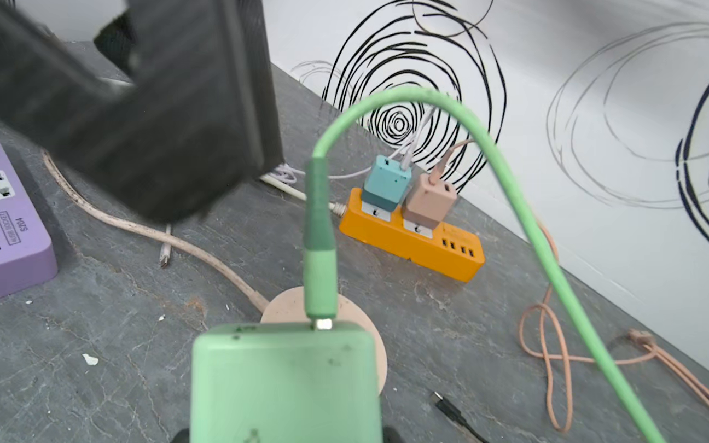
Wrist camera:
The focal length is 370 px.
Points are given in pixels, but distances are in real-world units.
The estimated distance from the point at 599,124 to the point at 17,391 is six hundred forty-eight millimetres.
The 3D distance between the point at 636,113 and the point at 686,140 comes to fifty-five millimetres.
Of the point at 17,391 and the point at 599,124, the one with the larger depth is the point at 599,124.
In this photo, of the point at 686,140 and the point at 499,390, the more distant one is the point at 686,140.
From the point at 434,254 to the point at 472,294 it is fifty-nine millimetres.
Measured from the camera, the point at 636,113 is five hundred sixteen millimetres away.
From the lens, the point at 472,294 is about four hundred thirty-five millimetres away.
